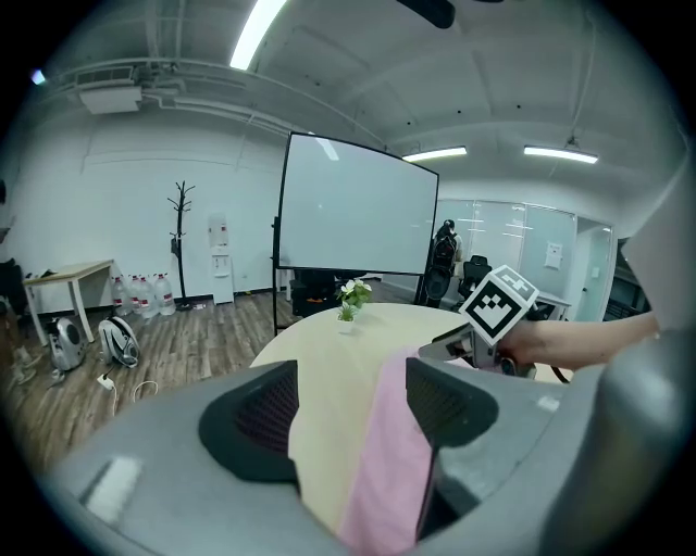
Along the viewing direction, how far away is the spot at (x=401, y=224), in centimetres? ~116.9 centimetres
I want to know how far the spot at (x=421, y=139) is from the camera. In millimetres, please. ~2720 millimetres
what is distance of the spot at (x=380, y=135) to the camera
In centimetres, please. ~298.1 centimetres
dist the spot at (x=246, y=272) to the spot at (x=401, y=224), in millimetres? ~2413 millimetres
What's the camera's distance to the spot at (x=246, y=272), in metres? ~2.394 metres
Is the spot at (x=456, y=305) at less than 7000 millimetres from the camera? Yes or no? yes
